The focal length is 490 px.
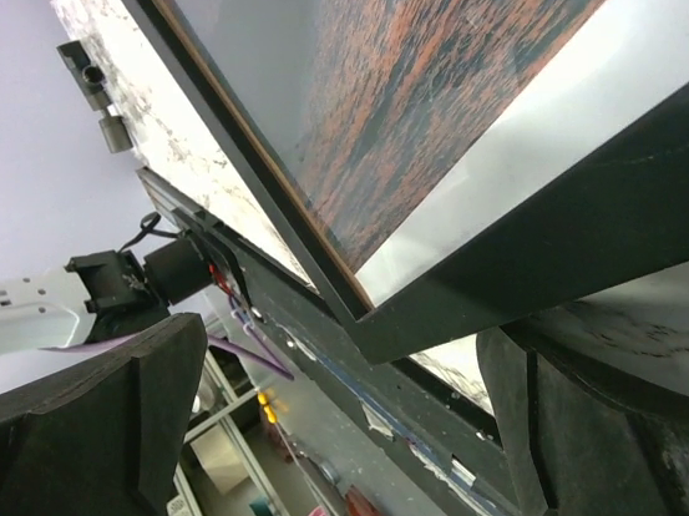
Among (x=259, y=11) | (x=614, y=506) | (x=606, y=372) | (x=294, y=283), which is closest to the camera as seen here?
(x=614, y=506)

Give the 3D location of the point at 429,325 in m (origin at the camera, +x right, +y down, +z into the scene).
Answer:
(0.028, 0.022, 0.160)

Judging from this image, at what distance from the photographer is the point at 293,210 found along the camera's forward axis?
0.696 ft

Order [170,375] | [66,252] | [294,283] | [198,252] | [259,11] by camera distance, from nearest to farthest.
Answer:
[170,375], [259,11], [294,283], [198,252], [66,252]

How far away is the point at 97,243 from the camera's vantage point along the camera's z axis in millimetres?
759

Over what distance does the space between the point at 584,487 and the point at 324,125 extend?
0.429 ft

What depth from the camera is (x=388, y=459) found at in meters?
0.364

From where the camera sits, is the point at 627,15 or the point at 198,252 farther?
the point at 198,252

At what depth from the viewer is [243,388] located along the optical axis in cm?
299.2

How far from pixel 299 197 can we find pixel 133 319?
0.351 meters

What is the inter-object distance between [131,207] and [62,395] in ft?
2.461

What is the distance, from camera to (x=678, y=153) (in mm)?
70

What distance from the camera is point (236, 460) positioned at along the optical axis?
9.145ft

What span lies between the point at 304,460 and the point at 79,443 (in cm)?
81.5

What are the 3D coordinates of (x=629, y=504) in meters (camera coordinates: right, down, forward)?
(0.040, 0.034, 0.066)

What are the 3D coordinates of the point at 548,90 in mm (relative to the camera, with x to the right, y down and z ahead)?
(39, -32, 91)

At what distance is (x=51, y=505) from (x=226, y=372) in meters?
3.025

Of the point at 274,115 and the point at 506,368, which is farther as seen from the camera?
the point at 274,115

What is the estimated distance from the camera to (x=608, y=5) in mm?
75

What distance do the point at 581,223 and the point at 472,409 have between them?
0.140 m

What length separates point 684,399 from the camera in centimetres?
7.6

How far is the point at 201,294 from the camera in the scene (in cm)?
83.7
